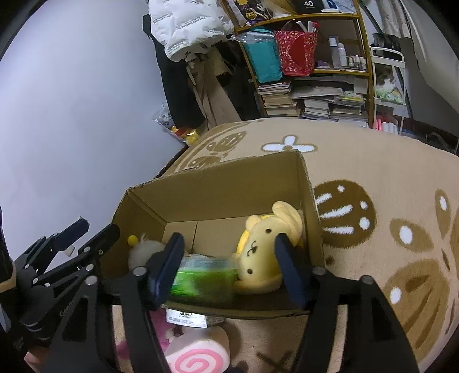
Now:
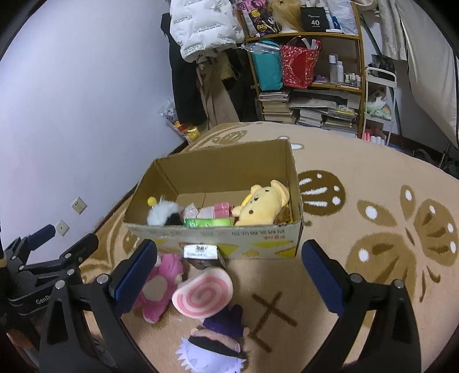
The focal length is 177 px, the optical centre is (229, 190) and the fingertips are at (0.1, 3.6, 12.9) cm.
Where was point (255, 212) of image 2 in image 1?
[255, 271]
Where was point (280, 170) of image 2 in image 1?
[291, 190]
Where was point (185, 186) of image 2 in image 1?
[173, 214]
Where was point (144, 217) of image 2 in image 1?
[124, 259]
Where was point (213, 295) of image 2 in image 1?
[205, 365]
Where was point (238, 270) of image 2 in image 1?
[239, 325]
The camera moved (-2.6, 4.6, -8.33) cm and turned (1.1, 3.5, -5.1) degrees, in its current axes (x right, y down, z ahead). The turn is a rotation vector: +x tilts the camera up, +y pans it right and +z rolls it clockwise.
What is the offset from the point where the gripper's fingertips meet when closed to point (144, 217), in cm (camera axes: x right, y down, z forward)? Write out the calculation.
In image 1: (124, 259)
Lens distortion: too large to triangulate
Depth ≈ 27.5 cm
Right of the camera ≈ -14.6 cm
Down from the camera ≈ 4.6 cm
From the fingertips = (right, down, depth) - fingertips = (-14.6, 4.6, 27.5) - (0.1, 3.6, 12.9) = (-14.7, 1.0, 14.6) cm
If I closed now, would that point be between the fingertips? no
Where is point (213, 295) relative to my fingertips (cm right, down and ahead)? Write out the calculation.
In image 1: (205, 365)
Lens distortion: too large to triangulate
Depth ≈ 18.7 cm
Right of the camera ≈ -2.0 cm
Down from the camera ≈ 12.6 cm
From the fingertips = (right, down, depth) - fingertips = (-2.0, 12.6, 18.7) - (0.1, 3.6, 12.9) = (-2.1, 9.0, 5.8) cm
If I closed now, would that point be between the fingertips? no
